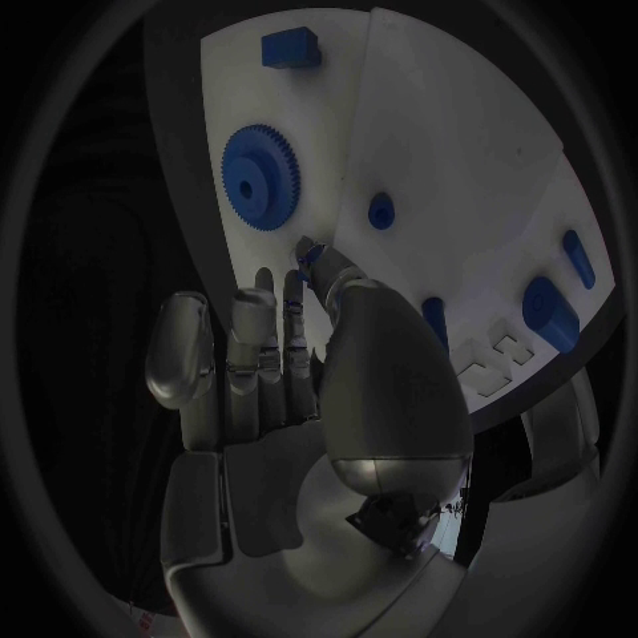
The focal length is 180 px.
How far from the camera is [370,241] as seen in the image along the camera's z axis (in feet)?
0.343

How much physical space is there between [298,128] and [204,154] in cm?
9.4

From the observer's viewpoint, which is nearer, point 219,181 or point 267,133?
point 267,133

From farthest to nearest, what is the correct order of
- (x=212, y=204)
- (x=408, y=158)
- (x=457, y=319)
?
1. (x=212, y=204)
2. (x=457, y=319)
3. (x=408, y=158)

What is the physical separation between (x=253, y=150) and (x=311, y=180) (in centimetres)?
4.2

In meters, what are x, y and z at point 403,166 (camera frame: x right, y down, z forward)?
(0.044, -0.061, 0.070)

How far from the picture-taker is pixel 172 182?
13.7cm

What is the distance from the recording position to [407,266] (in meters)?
0.105

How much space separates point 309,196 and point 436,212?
0.081 meters

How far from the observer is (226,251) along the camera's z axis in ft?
0.602

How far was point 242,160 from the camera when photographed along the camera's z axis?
0.086 m

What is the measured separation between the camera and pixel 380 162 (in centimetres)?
7.3

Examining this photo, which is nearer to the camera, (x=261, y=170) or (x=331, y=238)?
(x=261, y=170)

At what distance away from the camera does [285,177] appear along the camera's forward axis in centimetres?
9.7

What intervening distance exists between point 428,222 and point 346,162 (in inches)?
2.20

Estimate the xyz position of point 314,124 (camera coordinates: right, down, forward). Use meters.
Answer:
(-0.001, -0.091, 0.079)

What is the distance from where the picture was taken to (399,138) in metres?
0.062

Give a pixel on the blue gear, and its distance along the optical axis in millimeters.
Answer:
[261, 176], 91 millimeters
